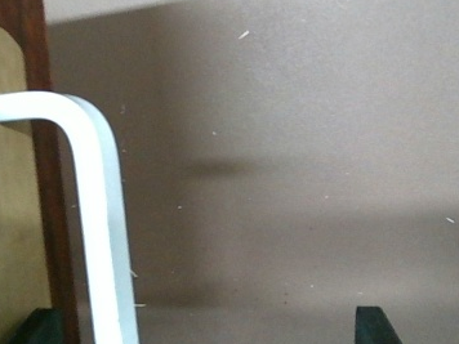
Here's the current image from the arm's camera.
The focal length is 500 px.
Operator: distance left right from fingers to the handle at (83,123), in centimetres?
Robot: 3.1 to the left
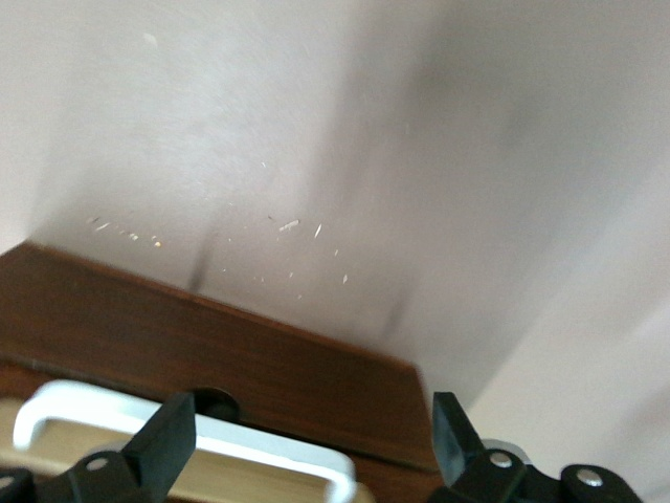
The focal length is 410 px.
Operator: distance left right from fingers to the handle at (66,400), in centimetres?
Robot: 11.4 to the left
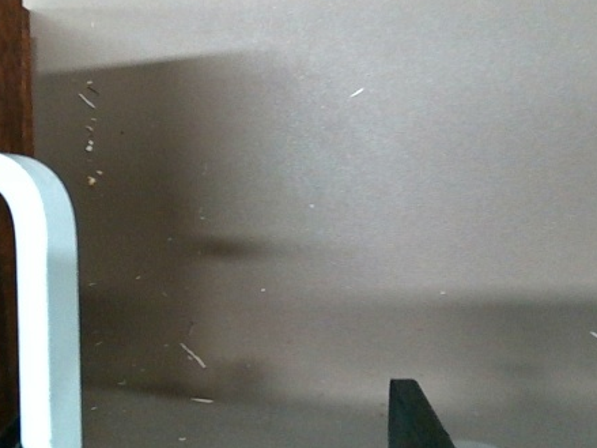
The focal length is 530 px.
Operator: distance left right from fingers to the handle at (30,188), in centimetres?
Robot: 4.0 to the left
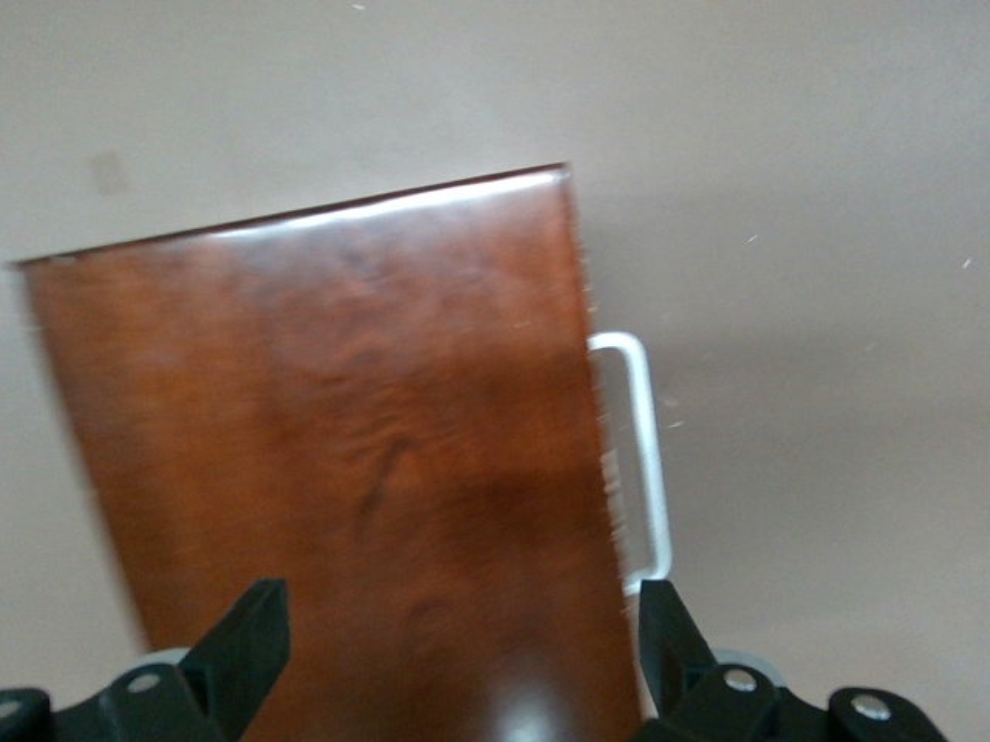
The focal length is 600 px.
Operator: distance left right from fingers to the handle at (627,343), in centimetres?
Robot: 11.6 to the right
